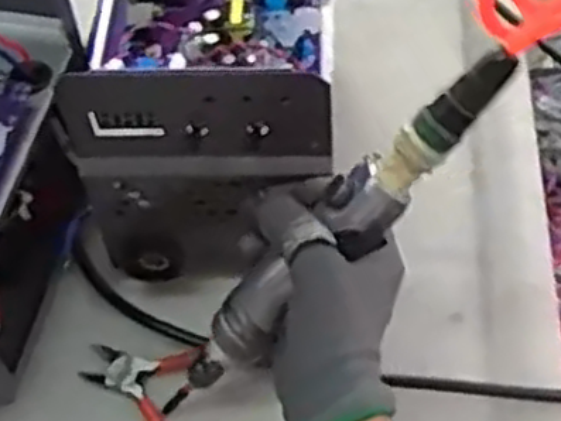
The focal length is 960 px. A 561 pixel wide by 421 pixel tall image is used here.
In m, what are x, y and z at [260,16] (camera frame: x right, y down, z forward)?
(-0.012, -0.120, 0.587)

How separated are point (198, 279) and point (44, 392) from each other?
0.411ft

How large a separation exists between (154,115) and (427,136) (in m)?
0.155

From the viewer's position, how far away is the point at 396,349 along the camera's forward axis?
635 mm

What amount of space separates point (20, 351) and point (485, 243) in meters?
0.322

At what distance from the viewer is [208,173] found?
1.842ft

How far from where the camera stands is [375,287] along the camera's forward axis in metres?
0.526

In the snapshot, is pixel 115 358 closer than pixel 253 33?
No

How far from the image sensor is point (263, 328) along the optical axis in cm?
54.6

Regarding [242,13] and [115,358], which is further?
[115,358]

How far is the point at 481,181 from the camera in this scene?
27.54 inches

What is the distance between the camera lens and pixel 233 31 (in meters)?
0.572

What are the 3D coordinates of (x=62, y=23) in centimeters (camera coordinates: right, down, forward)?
(-14.1, -12.1, 61.5)

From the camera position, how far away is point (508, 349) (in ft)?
2.027

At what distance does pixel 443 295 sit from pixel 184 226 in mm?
182

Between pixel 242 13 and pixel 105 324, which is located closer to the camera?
pixel 242 13

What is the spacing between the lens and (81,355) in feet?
2.068

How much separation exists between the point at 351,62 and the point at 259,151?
0.295 metres

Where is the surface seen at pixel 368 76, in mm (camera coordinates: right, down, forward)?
(76, -116, 823)

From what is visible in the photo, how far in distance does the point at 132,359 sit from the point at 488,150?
29.9cm

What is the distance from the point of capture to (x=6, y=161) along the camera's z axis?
55.4 cm
